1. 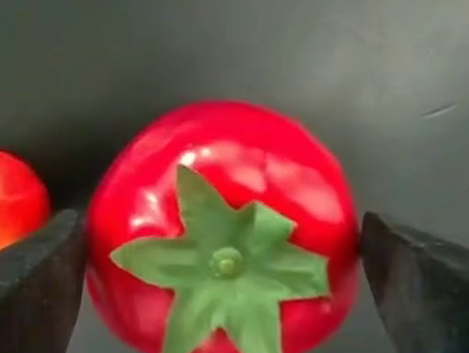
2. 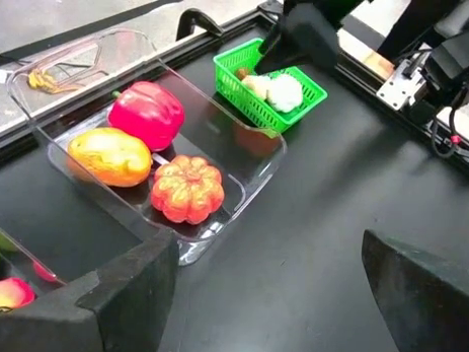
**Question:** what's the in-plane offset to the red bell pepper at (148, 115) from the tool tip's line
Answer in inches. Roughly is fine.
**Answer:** left by 5, up by 0

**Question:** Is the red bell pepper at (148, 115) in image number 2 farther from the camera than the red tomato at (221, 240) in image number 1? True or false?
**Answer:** True.

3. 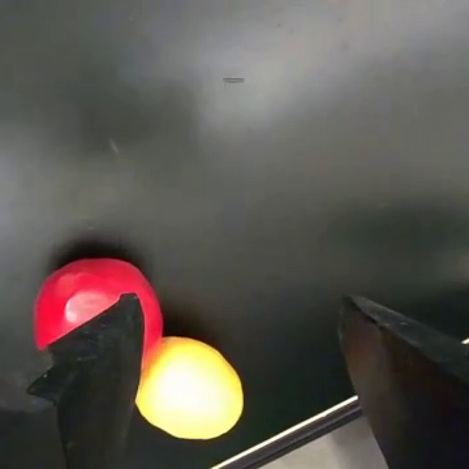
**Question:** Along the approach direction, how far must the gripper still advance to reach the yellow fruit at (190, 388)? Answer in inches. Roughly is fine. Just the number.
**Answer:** 4

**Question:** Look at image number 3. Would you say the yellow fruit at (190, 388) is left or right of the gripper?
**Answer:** left

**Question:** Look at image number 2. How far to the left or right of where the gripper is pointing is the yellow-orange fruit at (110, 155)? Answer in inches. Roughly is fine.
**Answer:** left by 6

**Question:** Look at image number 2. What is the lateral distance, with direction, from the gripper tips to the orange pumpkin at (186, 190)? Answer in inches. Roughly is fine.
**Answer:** left by 3

